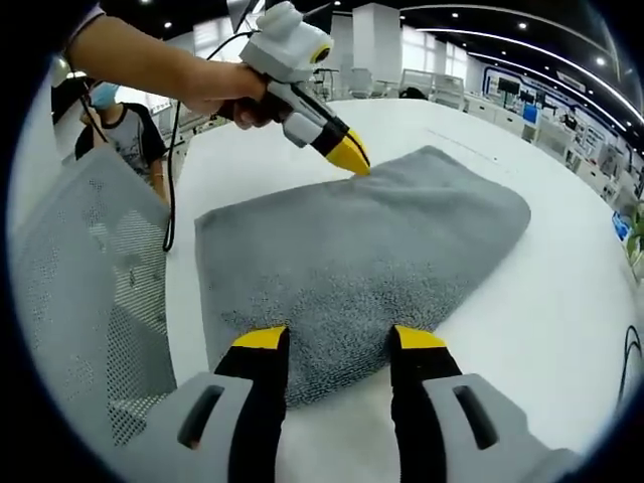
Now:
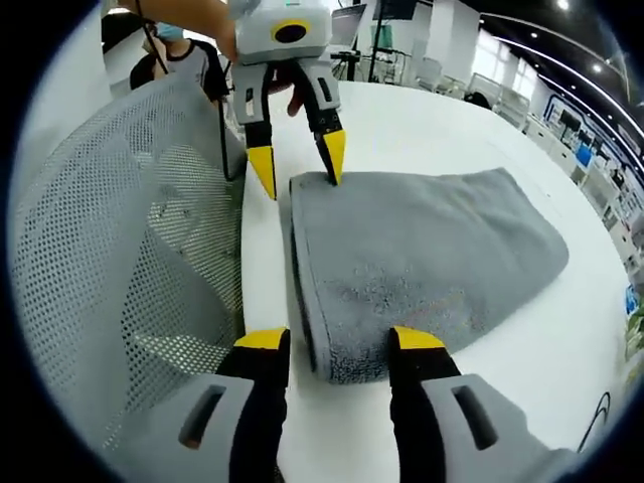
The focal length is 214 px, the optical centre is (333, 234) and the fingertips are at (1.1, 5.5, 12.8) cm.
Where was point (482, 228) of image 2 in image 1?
[413, 210]
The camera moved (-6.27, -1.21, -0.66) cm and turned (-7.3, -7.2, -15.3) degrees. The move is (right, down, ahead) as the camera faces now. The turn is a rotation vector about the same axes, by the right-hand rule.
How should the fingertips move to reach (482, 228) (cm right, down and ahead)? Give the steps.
In image 1: (413, 210)
Lens distortion: too large to triangulate
Depth ~ 18.3 cm
Right of the camera ~ 15.6 cm
Down from the camera ~ -0.5 cm
Offset = (right, down, depth) - fingertips = (15.6, -0.5, 18.3) - (1.1, 5.5, 12.8) = (14.5, -6.0, 5.5) cm
Between the fingers? no
